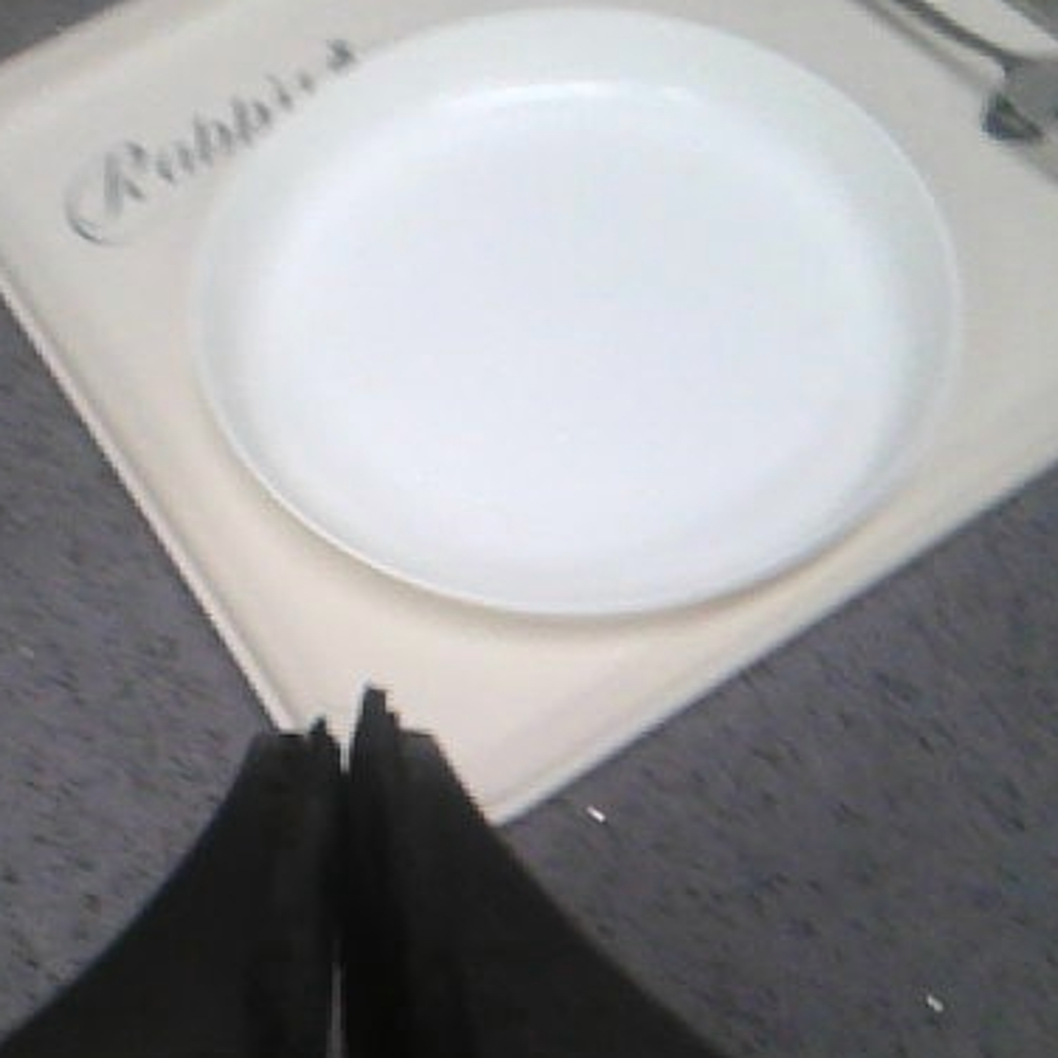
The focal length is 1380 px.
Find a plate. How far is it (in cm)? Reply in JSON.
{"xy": [578, 310], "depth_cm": 35.9}
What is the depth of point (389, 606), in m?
0.32
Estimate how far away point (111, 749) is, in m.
0.31
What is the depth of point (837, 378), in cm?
33.9
